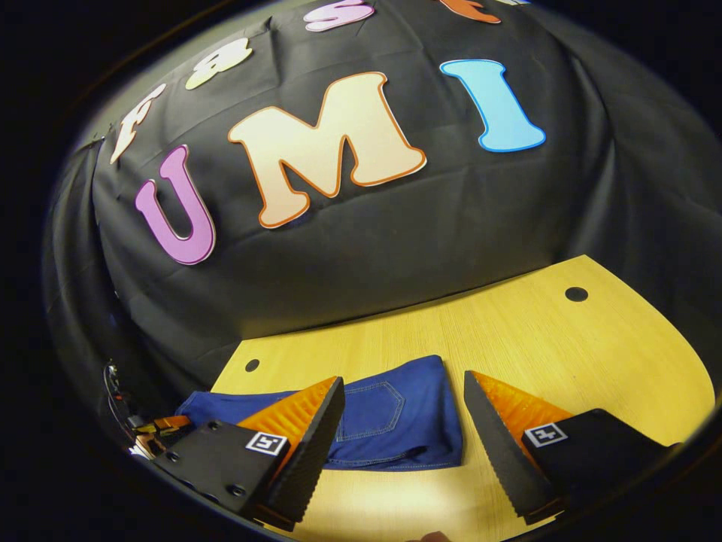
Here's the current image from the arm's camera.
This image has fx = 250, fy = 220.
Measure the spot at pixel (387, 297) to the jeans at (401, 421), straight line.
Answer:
approx 32.8 cm
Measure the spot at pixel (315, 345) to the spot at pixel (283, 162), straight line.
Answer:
approx 50.6 cm
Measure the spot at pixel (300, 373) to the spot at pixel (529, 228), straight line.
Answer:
approx 67.7 cm
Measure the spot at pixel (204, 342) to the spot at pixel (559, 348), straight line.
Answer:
approx 96.4 cm
